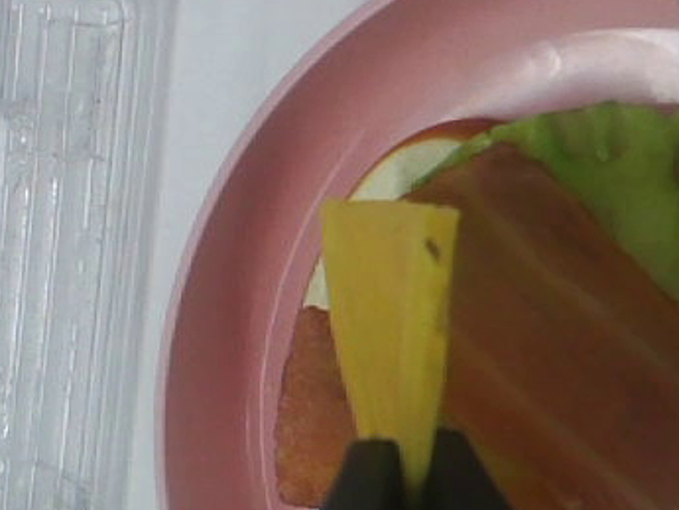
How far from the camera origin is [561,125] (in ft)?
0.60

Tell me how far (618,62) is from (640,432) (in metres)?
0.07

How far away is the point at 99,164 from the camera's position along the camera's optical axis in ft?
0.92

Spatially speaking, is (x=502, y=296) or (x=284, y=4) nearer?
(x=502, y=296)

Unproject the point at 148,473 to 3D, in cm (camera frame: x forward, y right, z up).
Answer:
(27.4, -5.2, -6.0)

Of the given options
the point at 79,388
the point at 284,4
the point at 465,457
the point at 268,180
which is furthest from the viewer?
the point at 79,388

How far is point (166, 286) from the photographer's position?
10.64 inches

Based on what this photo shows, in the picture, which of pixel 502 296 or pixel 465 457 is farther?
pixel 502 296

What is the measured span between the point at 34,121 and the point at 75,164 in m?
0.02

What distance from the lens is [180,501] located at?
0.23 metres

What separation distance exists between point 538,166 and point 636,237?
0.071ft

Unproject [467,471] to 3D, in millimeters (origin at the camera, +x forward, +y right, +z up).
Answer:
(105, 14, -23)

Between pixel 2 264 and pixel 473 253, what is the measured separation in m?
0.18

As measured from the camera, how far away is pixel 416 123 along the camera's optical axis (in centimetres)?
21.4

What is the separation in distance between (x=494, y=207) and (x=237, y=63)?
10.5cm

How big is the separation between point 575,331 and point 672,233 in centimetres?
2.4

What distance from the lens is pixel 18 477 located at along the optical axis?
300 mm

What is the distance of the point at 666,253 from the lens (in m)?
0.17

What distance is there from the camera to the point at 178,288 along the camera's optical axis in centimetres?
22.5

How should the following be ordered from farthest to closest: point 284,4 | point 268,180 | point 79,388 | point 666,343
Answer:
point 79,388 → point 284,4 → point 268,180 → point 666,343

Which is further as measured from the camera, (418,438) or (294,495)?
(294,495)

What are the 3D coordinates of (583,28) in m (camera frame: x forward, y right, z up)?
(0.195, 0.049, 0.045)

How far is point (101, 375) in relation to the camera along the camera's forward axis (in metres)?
0.28
